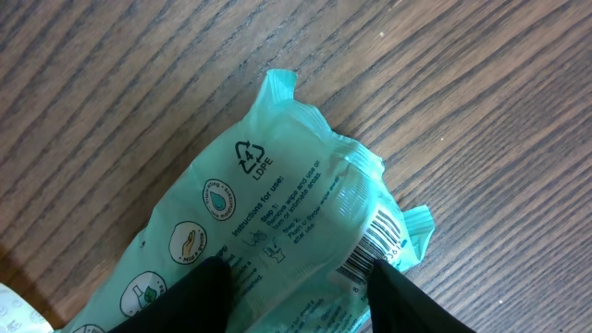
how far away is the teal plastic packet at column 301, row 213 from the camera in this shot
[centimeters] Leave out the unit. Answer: 8.4
